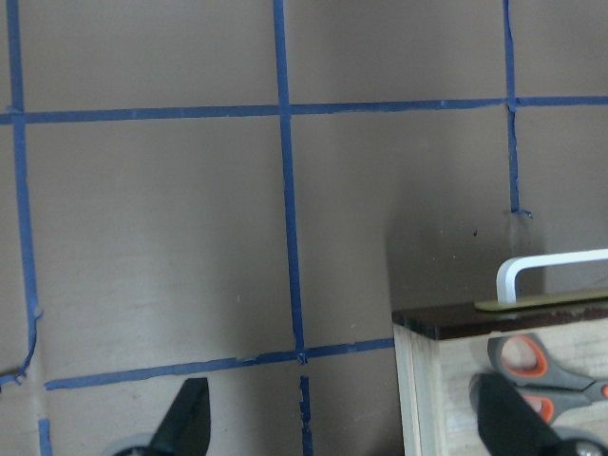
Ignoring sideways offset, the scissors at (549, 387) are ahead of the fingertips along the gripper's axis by 18.6 centimetres.
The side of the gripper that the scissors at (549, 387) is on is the right.
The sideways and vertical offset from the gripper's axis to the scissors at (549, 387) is 18.2 centimetres to the right and 9.1 centimetres down.
